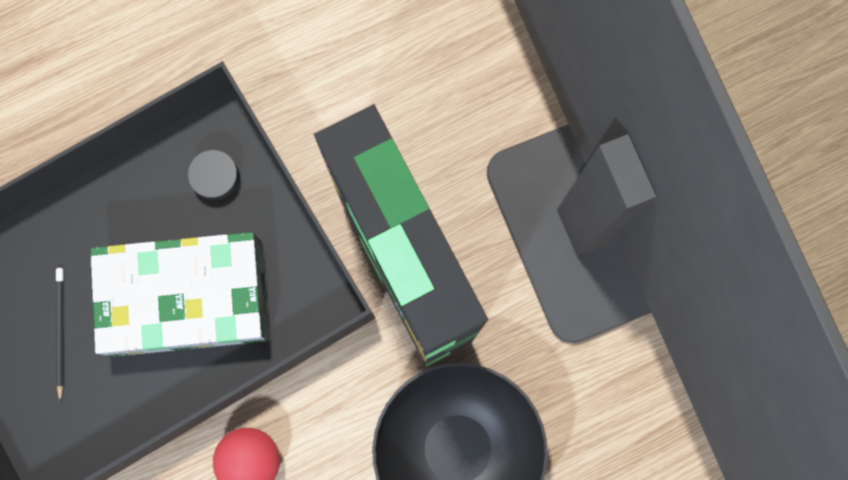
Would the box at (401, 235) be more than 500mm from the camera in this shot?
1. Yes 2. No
1

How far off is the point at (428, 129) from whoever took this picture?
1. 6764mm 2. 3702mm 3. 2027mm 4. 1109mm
4

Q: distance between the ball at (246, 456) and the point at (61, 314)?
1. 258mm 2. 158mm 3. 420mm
1

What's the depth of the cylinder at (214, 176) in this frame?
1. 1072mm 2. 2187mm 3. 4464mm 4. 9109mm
1

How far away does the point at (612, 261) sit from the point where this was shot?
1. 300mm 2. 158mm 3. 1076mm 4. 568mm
3

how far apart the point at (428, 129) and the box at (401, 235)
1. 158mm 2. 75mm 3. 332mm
3

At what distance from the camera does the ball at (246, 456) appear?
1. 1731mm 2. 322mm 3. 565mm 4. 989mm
4

